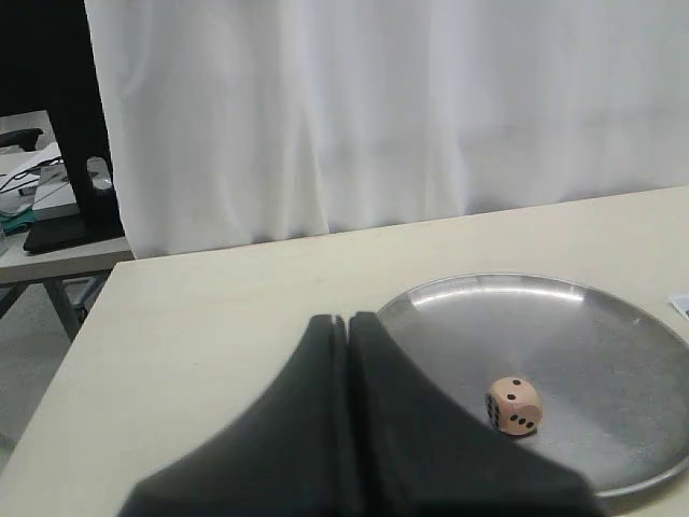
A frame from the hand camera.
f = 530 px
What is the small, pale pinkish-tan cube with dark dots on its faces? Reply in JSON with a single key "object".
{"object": "die"}
what's the gap in depth from the spot at (257, 421) to the spot at (373, 23)
(Unit: cm) Reply in plain English.
Just about 52.2 cm.
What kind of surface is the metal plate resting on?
It is resting on a plain, cream-coloured tabletop.
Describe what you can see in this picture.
A round, silver-coloured metal plate holding a single pale die sits on a light tabletop, with dark gripper fingers reaching in from the bottom of the view. A white curtain hangs behind the table. To the left, part of another table is visible with a dark stand, cables and other clutter on it.
From where the camera stands, is the pale wooden die at (514, 405) or the round metal plate at (604, 344) closer? Reply in plain English.
Going with the pale wooden die.
